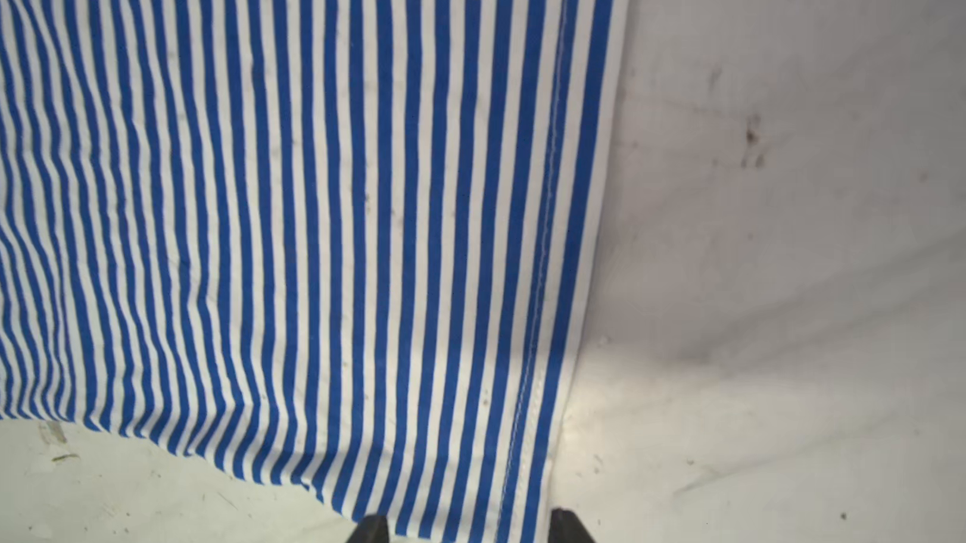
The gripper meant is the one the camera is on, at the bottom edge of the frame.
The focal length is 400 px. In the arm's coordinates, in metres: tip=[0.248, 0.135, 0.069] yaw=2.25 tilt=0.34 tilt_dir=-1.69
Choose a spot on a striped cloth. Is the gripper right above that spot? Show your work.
Striped cloth: pixel (251, 180)
Going straight down, the gripper lands at: (498, 415)
Gap right in the picture ≈ -0.092 m
Gap up in the picture ≈ 0.079 m
Picture right, in the arm's axes = (cos(yaw), sin(yaw)) = (cos(2.25), sin(2.25)) = (-0.628, 0.778)
Picture up, in the arm's axes = (-sin(yaw), cos(yaw)) = (-0.778, -0.628)
Move = gap right · picture right + gap up · picture up = -0.092 · (-0.628, 0.778) + 0.079 · (-0.778, -0.628) = (-0.004, -0.121) m
Target = tip + move = (0.248, 0.135) + (-0.004, -0.121) = (0.244, 0.014) m
Distance to move = √((-0.004)² + (-0.121)²) = 0.121 m
Lined up (within 0.02 m)? 0.121 ≥ 0.02, so no
